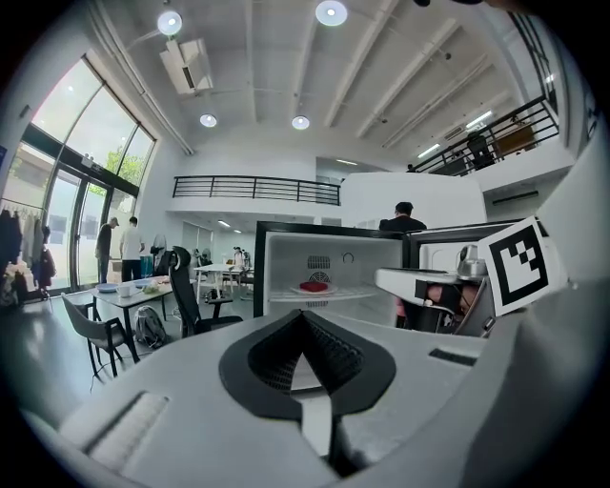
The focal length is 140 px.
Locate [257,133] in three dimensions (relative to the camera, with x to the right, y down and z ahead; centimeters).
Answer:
(-165.1, -382.3, 423.8)

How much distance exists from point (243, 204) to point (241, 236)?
1705mm

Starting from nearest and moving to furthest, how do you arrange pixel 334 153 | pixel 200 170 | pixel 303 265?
1. pixel 303 265
2. pixel 200 170
3. pixel 334 153

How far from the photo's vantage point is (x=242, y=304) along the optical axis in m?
2.819

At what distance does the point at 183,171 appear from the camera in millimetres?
3721

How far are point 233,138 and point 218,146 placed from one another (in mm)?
590

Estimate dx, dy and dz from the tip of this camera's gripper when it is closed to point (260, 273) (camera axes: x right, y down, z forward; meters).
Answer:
(-0.100, 0.011, 0.179)

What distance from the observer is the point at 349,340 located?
64mm

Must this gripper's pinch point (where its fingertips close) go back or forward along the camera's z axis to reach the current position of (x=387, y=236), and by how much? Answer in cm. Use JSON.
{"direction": "forward", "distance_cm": 25.2}

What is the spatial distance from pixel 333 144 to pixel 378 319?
19.719 feet

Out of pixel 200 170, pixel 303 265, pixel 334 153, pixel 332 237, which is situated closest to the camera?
pixel 332 237

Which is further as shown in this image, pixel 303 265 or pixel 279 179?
pixel 279 179

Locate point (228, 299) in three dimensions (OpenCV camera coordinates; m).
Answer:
(-0.769, 0.581, 1.294)

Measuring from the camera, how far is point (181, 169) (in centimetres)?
369.3

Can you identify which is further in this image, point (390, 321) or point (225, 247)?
point (225, 247)

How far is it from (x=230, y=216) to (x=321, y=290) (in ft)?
16.127

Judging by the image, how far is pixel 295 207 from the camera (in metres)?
4.654

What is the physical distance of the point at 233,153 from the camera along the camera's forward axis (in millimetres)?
4129

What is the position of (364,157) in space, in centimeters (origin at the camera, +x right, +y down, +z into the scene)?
(239.6, -339.0, 504.3)

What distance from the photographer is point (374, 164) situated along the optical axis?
16.794ft

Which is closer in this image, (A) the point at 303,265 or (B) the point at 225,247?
(A) the point at 303,265

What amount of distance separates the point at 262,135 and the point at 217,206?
2.917 meters

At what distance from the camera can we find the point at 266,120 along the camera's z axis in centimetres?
401.0

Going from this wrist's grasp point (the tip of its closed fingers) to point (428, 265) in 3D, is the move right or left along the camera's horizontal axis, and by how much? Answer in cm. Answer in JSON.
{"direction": "right", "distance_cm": 28.7}

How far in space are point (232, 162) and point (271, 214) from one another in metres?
2.262

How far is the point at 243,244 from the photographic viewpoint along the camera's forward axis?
5.486 metres

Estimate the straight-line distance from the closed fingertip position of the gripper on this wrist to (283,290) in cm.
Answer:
32.8
